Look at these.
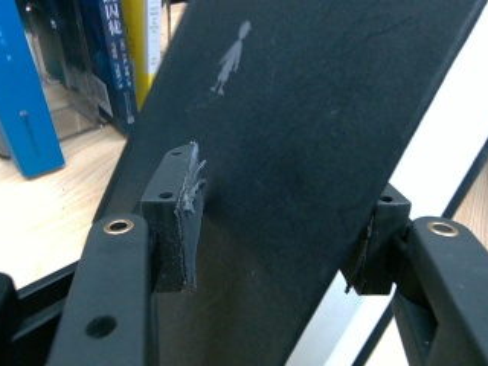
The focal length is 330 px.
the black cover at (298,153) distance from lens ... 88 millimetres
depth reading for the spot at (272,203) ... 91 millimetres
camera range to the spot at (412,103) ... 69 millimetres
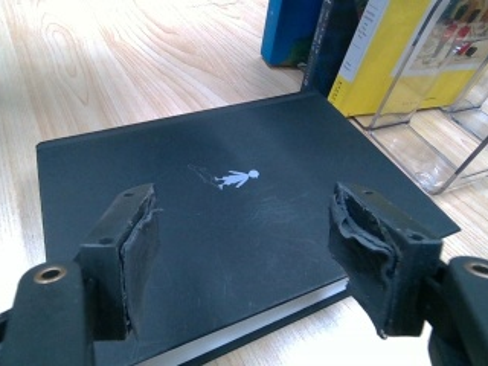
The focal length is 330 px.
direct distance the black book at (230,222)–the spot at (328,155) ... 85 millimetres
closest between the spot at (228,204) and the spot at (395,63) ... The spot at (228,204)
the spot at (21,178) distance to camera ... 219 millimetres
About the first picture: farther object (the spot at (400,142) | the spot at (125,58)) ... The spot at (125,58)
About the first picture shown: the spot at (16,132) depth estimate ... 205 millimetres
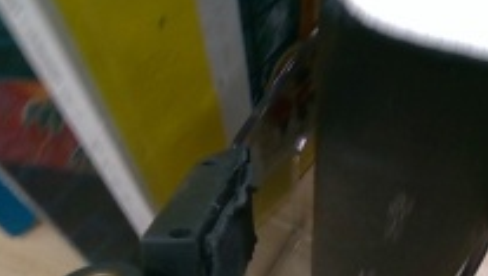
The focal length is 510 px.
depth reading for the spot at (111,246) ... 246 millimetres
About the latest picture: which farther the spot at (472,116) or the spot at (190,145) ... The spot at (190,145)
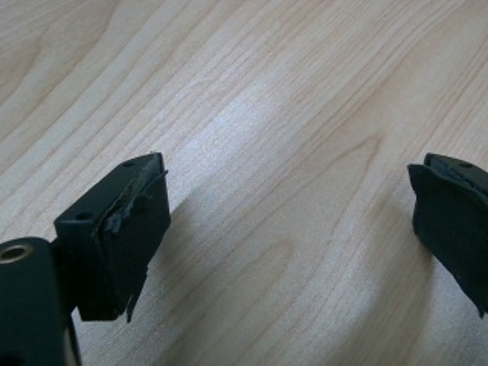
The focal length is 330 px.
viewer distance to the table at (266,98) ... 122 millimetres
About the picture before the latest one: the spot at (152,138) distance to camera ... 158 millimetres
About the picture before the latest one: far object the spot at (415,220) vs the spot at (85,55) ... The spot at (85,55)
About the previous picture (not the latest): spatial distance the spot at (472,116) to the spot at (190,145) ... 117 millimetres
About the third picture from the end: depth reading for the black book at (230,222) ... 175 millimetres
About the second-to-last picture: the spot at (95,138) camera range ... 151 millimetres
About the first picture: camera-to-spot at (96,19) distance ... 218 millimetres
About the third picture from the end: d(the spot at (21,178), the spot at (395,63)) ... 298 millimetres
